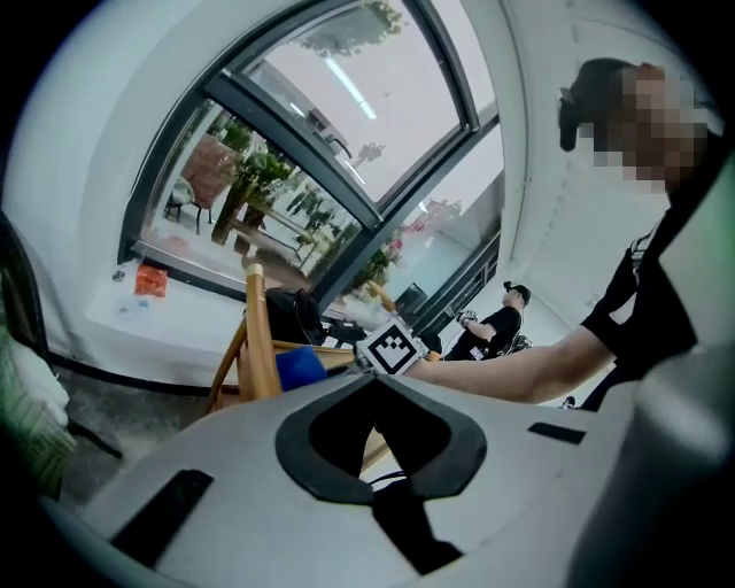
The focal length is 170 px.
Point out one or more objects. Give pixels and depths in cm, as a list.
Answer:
- cloth (300, 369): 22.9 cm

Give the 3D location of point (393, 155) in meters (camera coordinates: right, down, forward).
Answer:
(0.101, -0.619, 0.668)

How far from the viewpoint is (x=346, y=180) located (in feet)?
1.956

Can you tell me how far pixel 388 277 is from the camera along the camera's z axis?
1.338 metres

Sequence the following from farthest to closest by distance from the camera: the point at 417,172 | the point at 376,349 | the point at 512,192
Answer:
the point at 512,192 > the point at 417,172 > the point at 376,349

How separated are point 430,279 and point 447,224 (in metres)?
0.675

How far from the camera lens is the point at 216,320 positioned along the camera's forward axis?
510mm

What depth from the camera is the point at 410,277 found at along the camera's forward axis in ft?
5.014

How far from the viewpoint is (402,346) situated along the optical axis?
22.2cm

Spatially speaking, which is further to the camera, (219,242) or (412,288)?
(412,288)

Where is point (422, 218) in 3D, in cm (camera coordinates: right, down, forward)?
(33.5, -47.9, 106.9)

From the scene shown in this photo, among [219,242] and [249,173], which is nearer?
[249,173]

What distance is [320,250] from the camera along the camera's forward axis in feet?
2.792

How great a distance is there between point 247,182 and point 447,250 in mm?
1611

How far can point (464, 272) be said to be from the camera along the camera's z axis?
6.649 ft

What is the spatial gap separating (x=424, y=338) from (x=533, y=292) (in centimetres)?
255.2

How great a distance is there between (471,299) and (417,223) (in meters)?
2.279

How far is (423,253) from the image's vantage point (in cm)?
137.5
